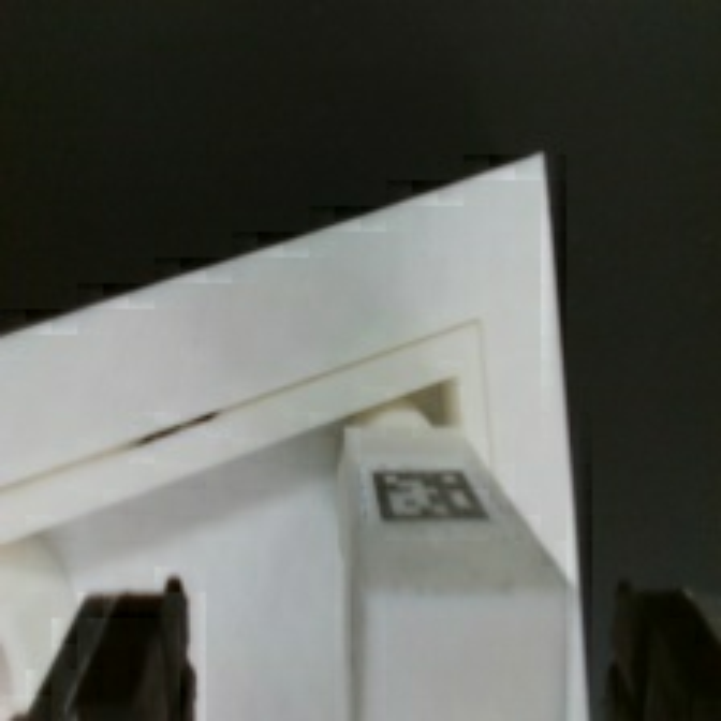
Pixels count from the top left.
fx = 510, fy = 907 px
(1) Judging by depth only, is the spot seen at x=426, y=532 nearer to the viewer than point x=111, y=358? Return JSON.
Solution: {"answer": true}
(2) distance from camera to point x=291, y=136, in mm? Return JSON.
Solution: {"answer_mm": 150}
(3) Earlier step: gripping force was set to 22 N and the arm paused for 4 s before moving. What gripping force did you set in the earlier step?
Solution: I set the gripping force to 22 N.
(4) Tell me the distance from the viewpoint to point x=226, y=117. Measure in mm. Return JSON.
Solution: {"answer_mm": 148}
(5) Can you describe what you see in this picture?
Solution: I see a white block-like part with a black-and-white square marker, next to the corner of a flat white piece on a dark surface, with my dark gripper fingers at the bottom edges.
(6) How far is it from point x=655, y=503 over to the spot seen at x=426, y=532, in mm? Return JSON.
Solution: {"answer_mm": 118}
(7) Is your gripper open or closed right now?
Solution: It's open.
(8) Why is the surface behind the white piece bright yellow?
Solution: It isn't yellow; it's nearly black.
